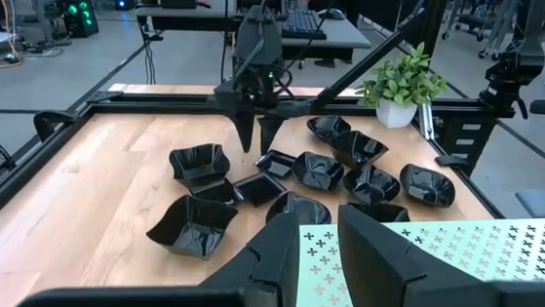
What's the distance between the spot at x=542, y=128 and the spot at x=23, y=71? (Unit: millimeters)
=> 5274mm.
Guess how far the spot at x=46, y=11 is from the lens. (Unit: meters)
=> 4.524m.
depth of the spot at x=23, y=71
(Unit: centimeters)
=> 356.4cm.
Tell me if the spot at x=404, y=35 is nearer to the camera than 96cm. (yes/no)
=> Yes.
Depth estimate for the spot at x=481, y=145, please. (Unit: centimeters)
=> 81.9cm.
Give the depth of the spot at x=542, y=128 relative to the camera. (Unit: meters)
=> 2.724m.
